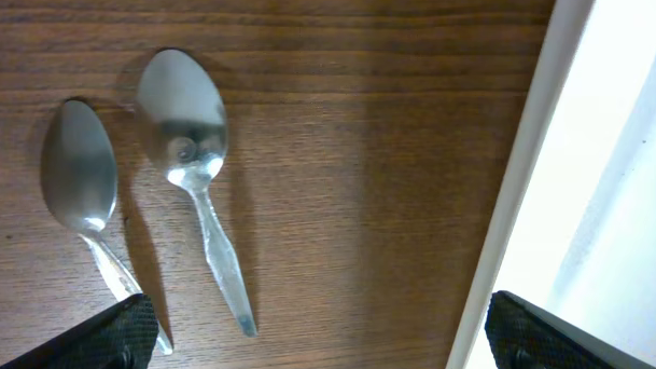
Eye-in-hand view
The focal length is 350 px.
**What is the direct line distance between the spot at x=253, y=349 and the spot at x=389, y=205? (Unit: mm)**
Roughly 110 mm.

**Between the spot at x=429, y=68 and the spot at x=389, y=205, which is further from where the shot was taken?**
The spot at x=389, y=205.

**Tell me the distance between the camera and the spot at x=420, y=291. (Unit: mm)**
Roughly 173 mm.

**Less than 260 mm between the lens and the spot at x=392, y=33?**
Yes.

**For my depth test, please say which of the spot at x=182, y=145 and the spot at x=253, y=349 is the farther object.**
The spot at x=253, y=349.

**Estimate how far the spot at x=7, y=332 lies from the spot at x=429, y=68 in the physical scene. (Unit: mm)**
Roughly 224 mm.

